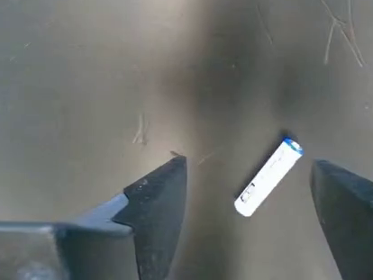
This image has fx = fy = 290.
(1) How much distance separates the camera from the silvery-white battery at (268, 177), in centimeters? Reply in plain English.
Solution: The distance between the lens and the silvery-white battery at (268, 177) is 14.4 centimeters.
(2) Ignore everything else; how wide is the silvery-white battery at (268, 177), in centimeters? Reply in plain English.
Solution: In reality, the silvery-white battery at (268, 177) is 1.1 centimeters wide.
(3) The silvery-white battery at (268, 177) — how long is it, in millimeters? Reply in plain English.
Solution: The span of the silvery-white battery at (268, 177) along its longest direction is 47 millimeters.
